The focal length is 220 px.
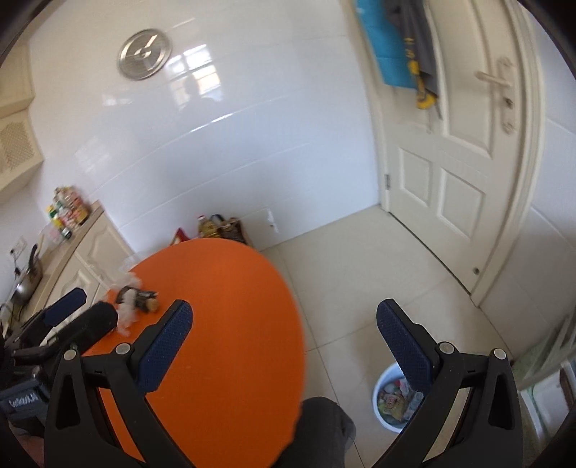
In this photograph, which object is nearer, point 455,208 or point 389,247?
point 455,208

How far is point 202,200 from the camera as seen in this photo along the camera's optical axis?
1134 mm

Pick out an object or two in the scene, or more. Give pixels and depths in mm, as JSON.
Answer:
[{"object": "bin", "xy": [398, 398], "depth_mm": 538}]

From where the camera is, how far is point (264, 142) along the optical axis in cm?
103.9

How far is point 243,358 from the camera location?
244mm

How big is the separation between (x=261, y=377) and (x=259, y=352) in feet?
0.11

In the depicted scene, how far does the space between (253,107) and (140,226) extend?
0.91 m

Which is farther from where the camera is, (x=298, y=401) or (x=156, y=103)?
(x=156, y=103)

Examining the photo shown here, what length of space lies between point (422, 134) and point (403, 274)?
0.68 metres

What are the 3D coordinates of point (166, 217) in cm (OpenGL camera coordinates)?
(-64.9, 11.4, -113.0)

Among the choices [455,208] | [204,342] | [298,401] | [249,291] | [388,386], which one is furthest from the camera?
[455,208]

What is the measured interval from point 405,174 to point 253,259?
1010mm

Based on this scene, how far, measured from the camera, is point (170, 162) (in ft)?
3.19

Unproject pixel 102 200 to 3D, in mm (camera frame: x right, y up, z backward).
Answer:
(-1018, 210, -951)

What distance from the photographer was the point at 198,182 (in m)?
1.07

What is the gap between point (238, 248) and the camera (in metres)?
0.43

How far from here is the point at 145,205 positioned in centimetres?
105.3

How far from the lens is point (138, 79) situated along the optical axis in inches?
26.48
